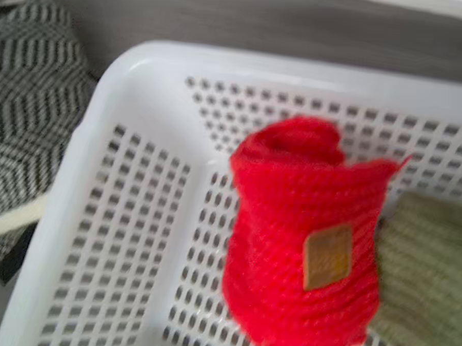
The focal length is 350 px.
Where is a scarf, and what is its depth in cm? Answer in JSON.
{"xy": [298, 239], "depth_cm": 18.7}
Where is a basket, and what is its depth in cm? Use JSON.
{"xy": [49, 318], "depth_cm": 20.5}
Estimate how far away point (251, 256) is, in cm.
20.4
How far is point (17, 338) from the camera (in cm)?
19.0
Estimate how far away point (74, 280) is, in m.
0.21
